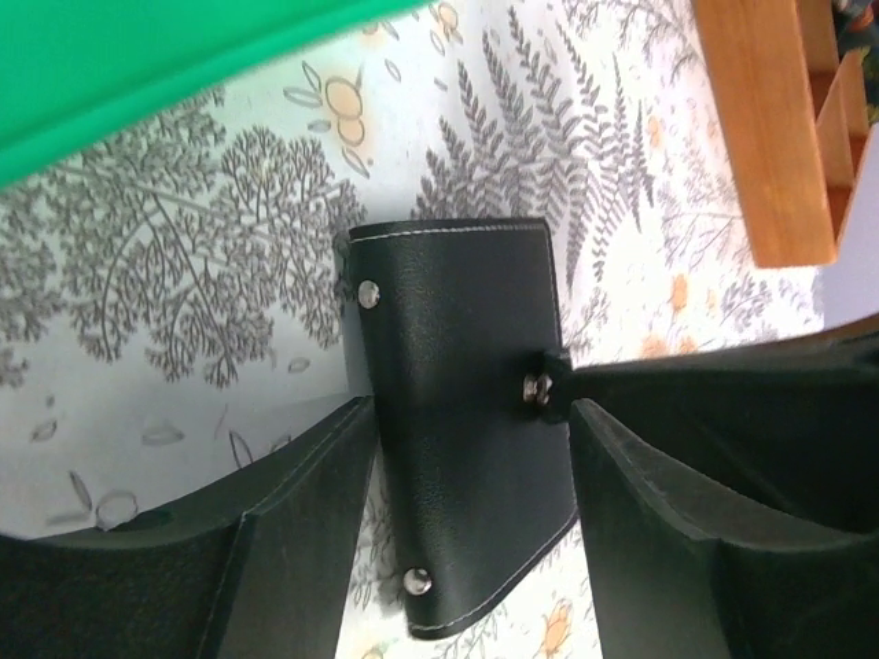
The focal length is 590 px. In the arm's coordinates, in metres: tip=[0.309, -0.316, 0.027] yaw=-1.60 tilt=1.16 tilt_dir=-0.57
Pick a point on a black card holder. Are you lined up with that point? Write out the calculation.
Black card holder: pixel (451, 278)
Going straight down, the gripper lands at: (452, 408)
Gap right in the image ≈ -0.001 m
Gap up in the image ≈ 0.034 m
Image right, in the arm's axes = (cos(yaw), sin(yaw)) = (cos(-1.60), sin(-1.60)) = (-0.029, -1.000)
Image up, in the arm's axes = (-sin(yaw), cos(yaw)) = (1.000, -0.029)
Move = gap right × image right + gap up × image up = -0.001 × (-0.029, -1.000) + 0.034 × (1.000, -0.029) = (0.034, 0.000) m
Target = tip + move = (0.309, -0.316) + (0.034, 0.000) = (0.343, -0.316) m
Distance to move = √(0.034² + 0.000²) = 0.034 m
Lined up (within 0.02 m)? 0.034 ≥ 0.02, so no
